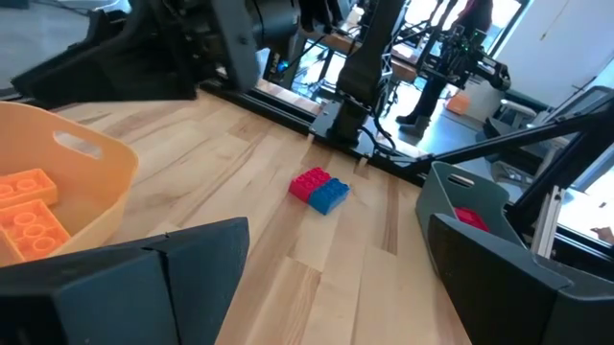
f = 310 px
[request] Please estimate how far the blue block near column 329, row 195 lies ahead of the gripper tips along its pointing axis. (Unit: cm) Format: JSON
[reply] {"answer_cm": 29.1}
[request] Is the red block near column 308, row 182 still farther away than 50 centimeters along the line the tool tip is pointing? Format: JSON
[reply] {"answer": false}
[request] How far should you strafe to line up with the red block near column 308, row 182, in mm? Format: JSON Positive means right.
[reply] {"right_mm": -14}
